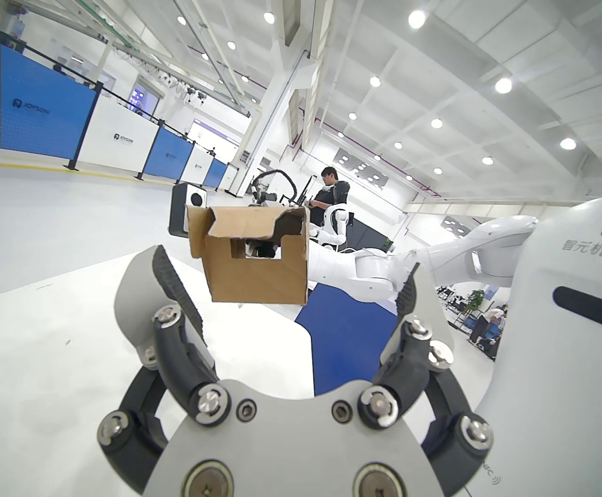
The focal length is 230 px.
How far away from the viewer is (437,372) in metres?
0.075

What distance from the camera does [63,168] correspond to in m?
2.676

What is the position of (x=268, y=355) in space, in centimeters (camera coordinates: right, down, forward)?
(-6.1, 24.7, 55.2)

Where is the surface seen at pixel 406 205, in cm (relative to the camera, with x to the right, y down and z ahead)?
(365.9, -159.7, 720.6)

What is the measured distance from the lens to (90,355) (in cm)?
33.1

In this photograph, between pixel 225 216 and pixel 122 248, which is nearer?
pixel 225 216

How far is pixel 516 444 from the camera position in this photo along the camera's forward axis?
0.224 metres

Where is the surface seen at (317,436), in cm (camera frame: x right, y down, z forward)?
(0.6, 4.5, 5.5)

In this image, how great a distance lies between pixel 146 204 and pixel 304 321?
3.107m

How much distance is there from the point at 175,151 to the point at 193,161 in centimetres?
66.8

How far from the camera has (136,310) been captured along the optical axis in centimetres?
8.2

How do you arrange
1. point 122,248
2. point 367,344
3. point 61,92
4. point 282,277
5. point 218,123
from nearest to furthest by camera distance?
point 282,277
point 367,344
point 122,248
point 61,92
point 218,123

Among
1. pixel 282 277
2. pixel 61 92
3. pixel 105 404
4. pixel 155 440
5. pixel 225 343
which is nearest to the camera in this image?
pixel 155 440

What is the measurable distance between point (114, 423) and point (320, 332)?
120.8cm

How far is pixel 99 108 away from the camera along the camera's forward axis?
2685 millimetres

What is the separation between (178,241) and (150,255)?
110.68 inches

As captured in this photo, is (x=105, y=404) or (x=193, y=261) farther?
(x=193, y=261)

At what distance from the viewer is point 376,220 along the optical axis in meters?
7.225

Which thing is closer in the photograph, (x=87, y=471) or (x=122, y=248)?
(x=87, y=471)

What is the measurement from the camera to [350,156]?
23.533ft

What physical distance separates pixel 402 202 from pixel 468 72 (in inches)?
167.61

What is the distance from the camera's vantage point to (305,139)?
6.967m

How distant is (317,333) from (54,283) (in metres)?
1.059
